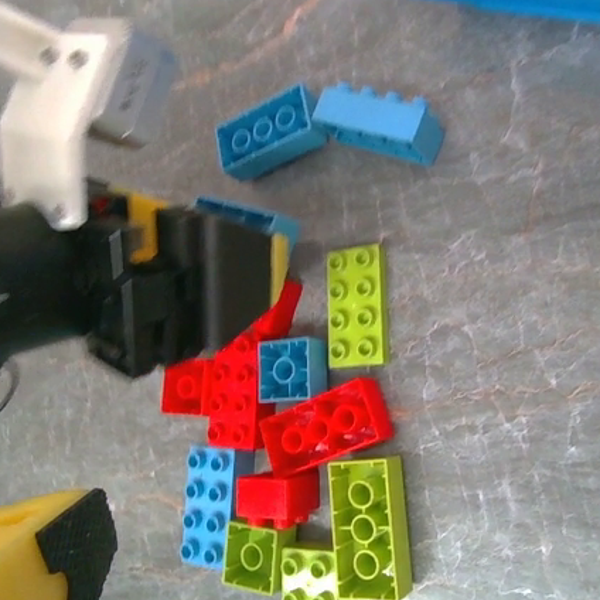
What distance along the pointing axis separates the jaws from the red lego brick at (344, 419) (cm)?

Approximately 15.7 centimetres.

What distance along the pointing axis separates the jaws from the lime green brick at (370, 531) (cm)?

Approximately 12.4 centimetres.

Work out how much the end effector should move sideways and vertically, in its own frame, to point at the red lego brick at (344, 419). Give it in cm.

You'd move 1.9 centimetres to the left and 10.0 centimetres down.

